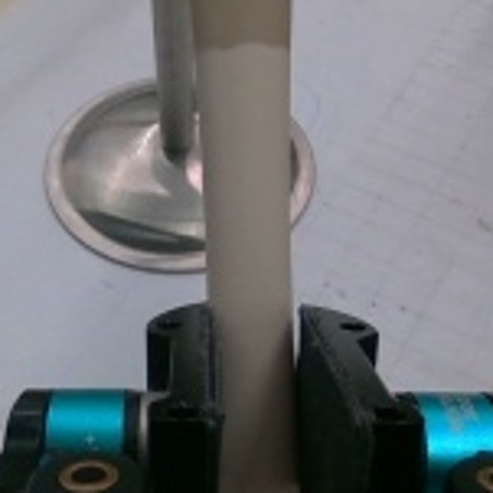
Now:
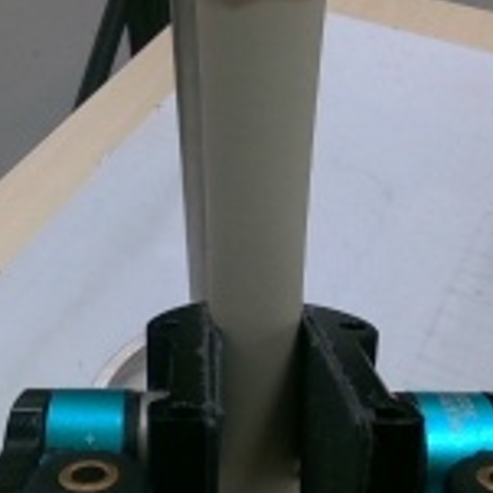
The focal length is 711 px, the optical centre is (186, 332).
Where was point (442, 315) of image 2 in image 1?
[411, 84]
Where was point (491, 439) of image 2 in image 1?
on the gripper
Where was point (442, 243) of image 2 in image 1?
[419, 23]
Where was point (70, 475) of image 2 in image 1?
on the gripper
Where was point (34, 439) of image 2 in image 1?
on the gripper
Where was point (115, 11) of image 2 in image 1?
out of view
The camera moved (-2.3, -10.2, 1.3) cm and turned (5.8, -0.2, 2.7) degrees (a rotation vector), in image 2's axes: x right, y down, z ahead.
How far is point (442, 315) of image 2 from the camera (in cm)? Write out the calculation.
Match in image 1: (411, 84)
Lens distortion: small
Corrected for the turn = (411, 84) rotated by (-5.8, 0.2, -2.7) degrees = (397, 152)
Disparity in y = 152 - 315 = -163 px
Pixels from centre = 152 - 332 = -180 px
Depth = (focal length · move down - pixels from centre · move ahead) / disparity = (711 · (-10.2) - (-180) · 1.3) / (-163) = (-7252.2 - (-234)) / (-163) = -7018.2 / (-163) = 43.1 cm
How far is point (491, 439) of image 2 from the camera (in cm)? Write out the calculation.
Match in image 1: it moves with the camera, so can't triangulate
Estimated depth ≈ 7.8 cm
